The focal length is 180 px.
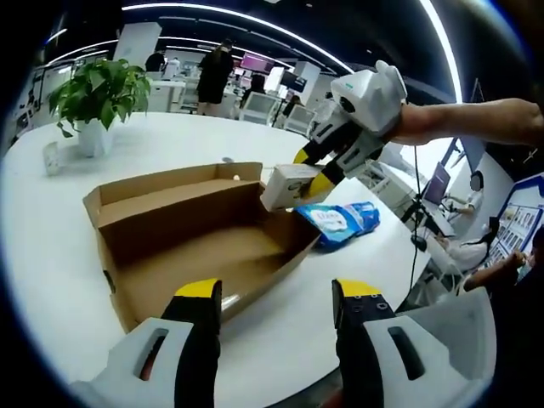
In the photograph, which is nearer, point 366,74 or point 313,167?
point 366,74

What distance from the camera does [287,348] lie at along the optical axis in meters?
0.189

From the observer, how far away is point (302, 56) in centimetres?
475.7

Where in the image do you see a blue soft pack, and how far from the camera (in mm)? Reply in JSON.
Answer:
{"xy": [341, 220], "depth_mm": 436}

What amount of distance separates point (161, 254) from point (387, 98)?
363 millimetres

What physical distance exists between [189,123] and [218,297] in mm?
877

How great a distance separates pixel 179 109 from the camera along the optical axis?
2388 millimetres

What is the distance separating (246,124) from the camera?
39.99 inches

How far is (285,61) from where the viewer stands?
559.9 centimetres

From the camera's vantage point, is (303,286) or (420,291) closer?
(303,286)

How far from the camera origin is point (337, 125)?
220 mm

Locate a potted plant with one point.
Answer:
(91, 95)

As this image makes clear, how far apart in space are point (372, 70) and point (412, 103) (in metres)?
1.470

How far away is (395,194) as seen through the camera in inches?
88.40

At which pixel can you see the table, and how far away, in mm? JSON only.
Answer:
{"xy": [280, 340], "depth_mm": 198}

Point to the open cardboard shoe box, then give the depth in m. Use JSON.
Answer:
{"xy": [183, 242], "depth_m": 0.265}

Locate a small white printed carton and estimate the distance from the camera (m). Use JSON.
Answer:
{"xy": [291, 184], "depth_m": 0.217}

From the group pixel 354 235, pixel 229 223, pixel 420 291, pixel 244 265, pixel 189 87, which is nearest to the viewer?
pixel 244 265

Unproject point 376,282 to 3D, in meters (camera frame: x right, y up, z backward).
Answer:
(0.226, -0.186, -0.343)

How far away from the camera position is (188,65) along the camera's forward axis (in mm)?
3788

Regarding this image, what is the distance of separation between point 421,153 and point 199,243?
5160mm

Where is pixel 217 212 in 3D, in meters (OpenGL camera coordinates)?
(-0.105, -0.016, -0.293)
